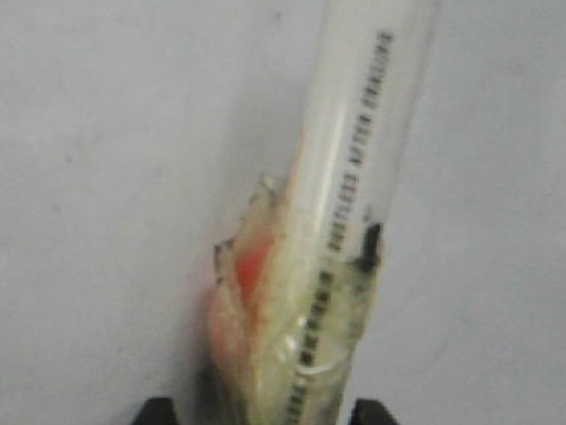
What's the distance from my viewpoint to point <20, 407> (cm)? 10.9 cm
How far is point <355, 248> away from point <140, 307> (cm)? 3.6 cm
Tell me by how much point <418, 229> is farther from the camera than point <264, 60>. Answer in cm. 2.6 cm
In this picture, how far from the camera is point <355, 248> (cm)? 9.9 cm
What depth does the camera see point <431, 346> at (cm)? 14.9 cm
